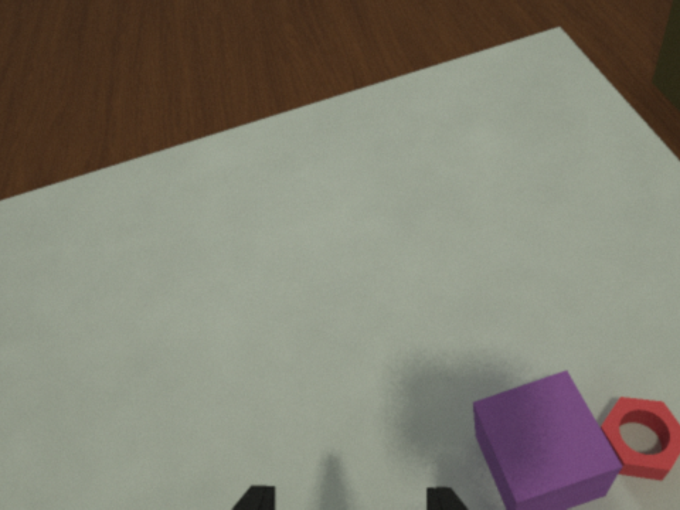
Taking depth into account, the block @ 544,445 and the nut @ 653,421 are 5.6 centimeters apart.
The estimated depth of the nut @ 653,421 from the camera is 21.4 centimeters.
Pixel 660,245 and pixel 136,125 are 197.2 centimeters apart.
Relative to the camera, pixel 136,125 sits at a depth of 198.4 centimeters.
